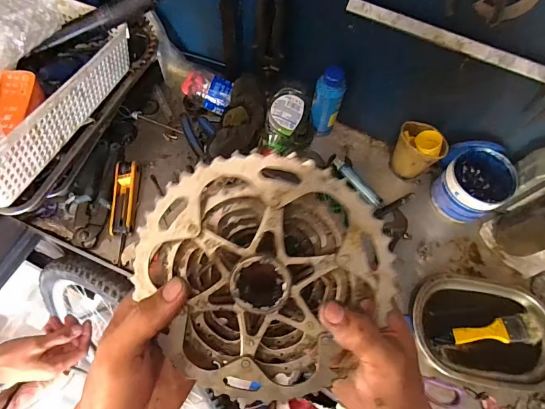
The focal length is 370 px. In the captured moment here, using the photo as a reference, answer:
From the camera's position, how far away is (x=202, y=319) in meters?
0.273

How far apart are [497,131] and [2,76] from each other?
2.383 ft

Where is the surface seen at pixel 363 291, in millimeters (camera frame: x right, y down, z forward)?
(63, 60, 256)

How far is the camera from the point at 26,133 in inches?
17.40

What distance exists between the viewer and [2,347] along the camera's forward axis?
52.4cm

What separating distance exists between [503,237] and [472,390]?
0.252m

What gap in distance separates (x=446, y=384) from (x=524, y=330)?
0.153 m

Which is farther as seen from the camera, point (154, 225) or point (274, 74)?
point (274, 74)

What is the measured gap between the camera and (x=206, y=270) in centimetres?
27.5

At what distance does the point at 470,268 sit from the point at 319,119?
36.8 centimetres

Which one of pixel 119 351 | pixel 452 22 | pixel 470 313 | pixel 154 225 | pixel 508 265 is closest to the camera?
pixel 119 351

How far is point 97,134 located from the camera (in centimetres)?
62.2

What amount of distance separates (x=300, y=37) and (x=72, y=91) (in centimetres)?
34.2

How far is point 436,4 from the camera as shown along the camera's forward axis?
44.6 centimetres

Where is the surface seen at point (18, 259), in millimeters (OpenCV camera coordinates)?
(-568, 123, 826)

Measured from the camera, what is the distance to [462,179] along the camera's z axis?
0.661 metres

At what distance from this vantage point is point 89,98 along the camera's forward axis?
534 mm

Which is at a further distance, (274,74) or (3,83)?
(274,74)

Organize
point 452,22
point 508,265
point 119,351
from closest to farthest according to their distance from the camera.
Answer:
point 119,351
point 452,22
point 508,265

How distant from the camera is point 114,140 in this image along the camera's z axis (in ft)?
2.204

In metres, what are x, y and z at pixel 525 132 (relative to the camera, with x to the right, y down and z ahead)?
(0.393, -0.112, 0.573)

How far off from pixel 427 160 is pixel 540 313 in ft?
0.974

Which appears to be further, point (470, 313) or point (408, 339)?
point (470, 313)
